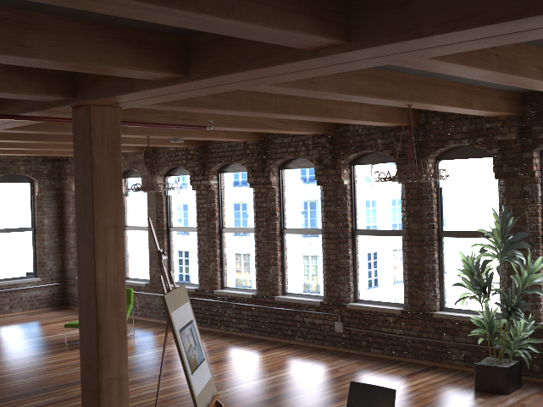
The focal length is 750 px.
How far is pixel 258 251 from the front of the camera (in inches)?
472

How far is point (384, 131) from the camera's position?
32.9ft

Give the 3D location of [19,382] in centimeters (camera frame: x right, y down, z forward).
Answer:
(-316, 227, 977)

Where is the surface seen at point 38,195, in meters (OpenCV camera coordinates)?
(-4.83, -0.16, 16.04)

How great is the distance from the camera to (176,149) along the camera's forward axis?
13341 mm

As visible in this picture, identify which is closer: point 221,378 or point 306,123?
point 221,378

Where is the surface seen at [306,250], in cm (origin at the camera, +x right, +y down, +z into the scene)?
(53, 71, 1146)

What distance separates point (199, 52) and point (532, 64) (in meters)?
2.56

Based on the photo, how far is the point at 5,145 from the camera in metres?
12.0

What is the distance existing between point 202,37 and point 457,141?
16.4 ft

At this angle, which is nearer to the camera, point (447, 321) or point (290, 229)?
point (447, 321)

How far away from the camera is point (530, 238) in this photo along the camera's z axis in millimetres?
8625

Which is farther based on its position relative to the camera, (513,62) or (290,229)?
(290,229)

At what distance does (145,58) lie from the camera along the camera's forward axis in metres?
4.96

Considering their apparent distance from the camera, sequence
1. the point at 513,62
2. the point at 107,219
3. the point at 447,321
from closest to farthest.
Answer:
the point at 513,62
the point at 107,219
the point at 447,321

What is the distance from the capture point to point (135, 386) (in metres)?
9.31

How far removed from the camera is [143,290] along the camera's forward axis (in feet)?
46.9

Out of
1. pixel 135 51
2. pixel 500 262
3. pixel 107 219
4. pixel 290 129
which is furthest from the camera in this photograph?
pixel 290 129

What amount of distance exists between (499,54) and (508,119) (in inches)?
134

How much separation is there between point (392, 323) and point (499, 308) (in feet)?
6.85

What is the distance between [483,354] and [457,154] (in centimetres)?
252

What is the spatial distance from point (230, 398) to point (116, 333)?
2.48 meters

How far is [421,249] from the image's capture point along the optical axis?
383 inches
